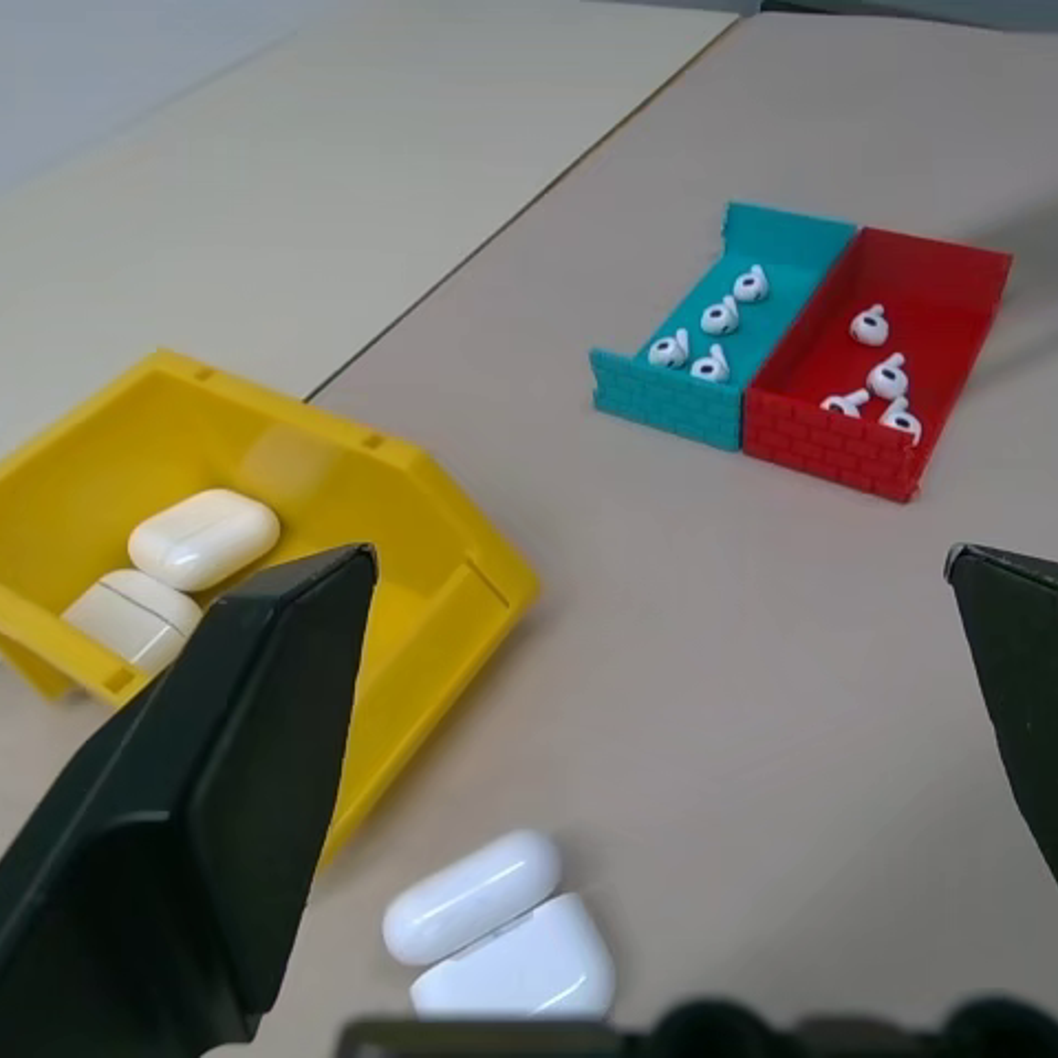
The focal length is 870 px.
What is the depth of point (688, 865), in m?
0.246
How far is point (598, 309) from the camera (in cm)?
43.0
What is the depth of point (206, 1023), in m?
0.067
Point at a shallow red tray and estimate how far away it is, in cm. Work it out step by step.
Location: (935, 287)
Edges: (798, 317), (960, 392)
Apparent size = √((960 − 798)² + (392 − 317)²) = 179 px
Physical size ≈ 7.5 cm
Depth = focal length × physical size ÷ apparent size = 870 × 7.5 ÷ 179 = 36.5 cm
